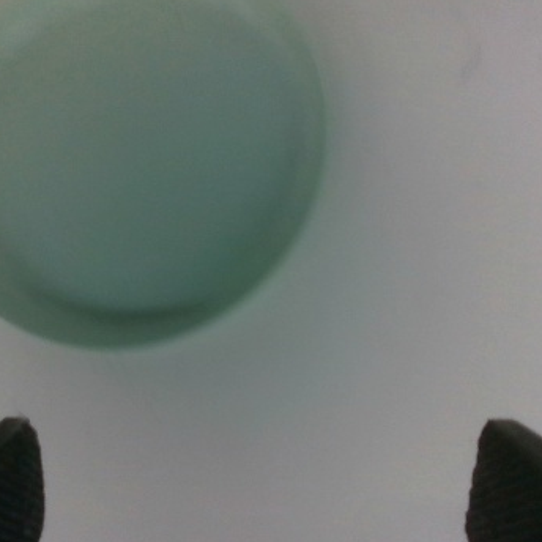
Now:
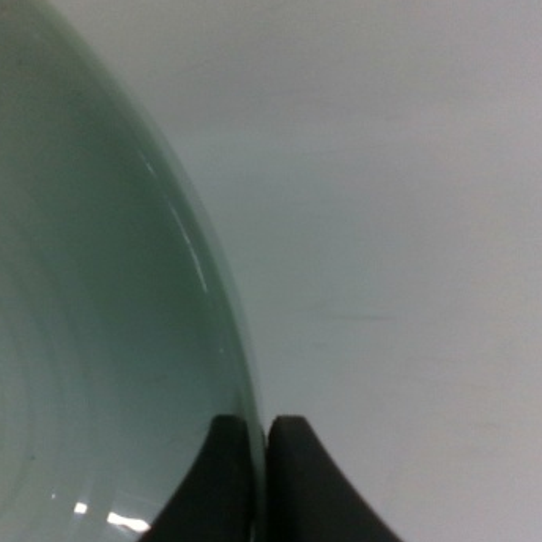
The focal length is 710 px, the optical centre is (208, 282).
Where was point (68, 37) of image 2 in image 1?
out of view
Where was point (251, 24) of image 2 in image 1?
out of view
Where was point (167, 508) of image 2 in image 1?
on the gripper
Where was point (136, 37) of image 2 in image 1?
out of view
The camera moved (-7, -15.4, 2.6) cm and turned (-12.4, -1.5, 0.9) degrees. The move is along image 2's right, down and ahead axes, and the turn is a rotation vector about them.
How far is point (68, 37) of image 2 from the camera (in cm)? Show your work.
Match in image 1: out of view, so can't triangulate
Depth by eye ≈ 29.1 cm
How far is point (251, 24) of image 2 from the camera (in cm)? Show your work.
Match in image 1: out of view, so can't triangulate
Depth by eye ≈ 27.2 cm
